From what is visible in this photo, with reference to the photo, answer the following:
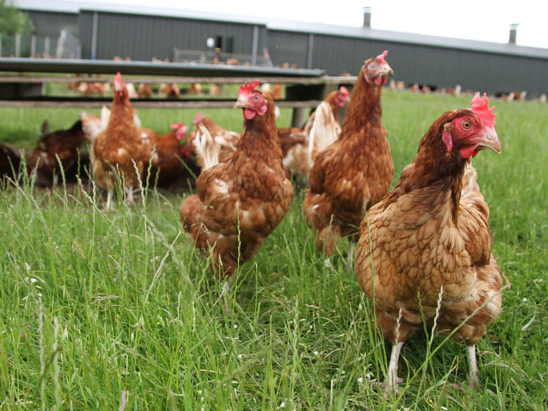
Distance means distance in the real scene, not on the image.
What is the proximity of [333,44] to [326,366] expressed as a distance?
26.6 meters

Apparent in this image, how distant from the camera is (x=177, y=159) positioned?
4.57 metres

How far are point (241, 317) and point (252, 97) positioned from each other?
1060 millimetres

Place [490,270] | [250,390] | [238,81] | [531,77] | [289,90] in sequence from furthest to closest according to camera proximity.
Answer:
1. [531,77]
2. [289,90]
3. [238,81]
4. [490,270]
5. [250,390]

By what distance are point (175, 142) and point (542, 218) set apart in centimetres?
357

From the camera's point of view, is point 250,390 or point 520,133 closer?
point 250,390

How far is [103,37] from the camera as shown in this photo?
23184mm

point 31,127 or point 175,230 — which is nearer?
point 175,230

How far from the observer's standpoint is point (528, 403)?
1322mm

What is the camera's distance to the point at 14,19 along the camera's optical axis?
88.5ft

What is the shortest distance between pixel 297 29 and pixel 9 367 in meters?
27.1

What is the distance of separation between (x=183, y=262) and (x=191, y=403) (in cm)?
101

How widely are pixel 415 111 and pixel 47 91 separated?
9.57 metres

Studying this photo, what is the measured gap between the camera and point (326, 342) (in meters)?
1.78

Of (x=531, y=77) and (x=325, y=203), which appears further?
(x=531, y=77)

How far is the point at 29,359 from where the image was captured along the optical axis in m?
1.35

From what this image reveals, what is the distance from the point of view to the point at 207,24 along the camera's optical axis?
24125 mm

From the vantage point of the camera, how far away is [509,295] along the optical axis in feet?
6.58

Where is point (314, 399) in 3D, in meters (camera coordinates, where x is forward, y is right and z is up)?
(1.30, 0.12, -0.59)

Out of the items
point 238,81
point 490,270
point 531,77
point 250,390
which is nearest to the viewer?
point 250,390

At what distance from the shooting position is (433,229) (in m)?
1.40

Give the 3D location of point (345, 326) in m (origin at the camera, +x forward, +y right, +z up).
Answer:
(1.82, 0.31, -0.52)

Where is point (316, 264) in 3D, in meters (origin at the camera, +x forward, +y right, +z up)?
(2.39, 0.24, -0.33)
